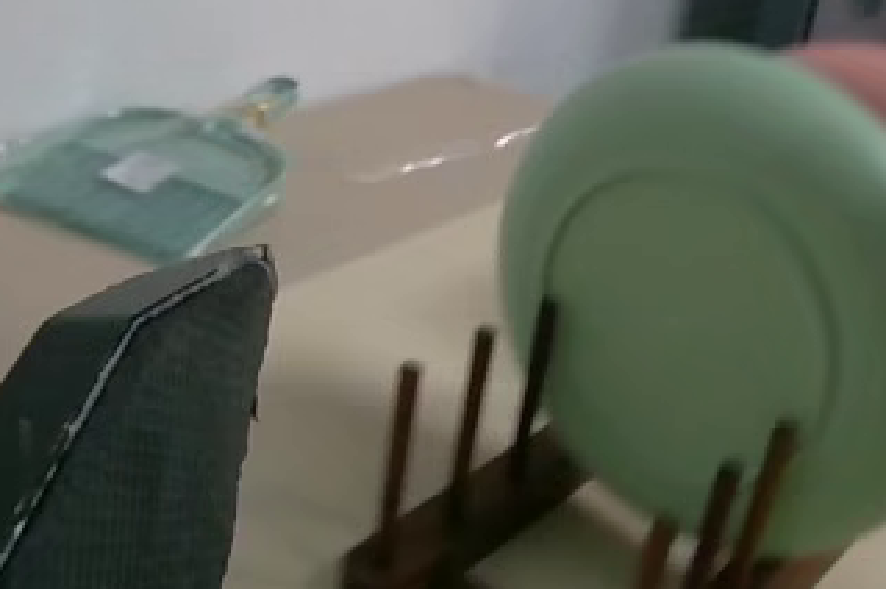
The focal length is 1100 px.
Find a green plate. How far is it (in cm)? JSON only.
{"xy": [748, 254], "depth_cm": 35.3}
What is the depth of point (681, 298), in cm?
37.1
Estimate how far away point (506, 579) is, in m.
0.401
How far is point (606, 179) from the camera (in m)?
0.380
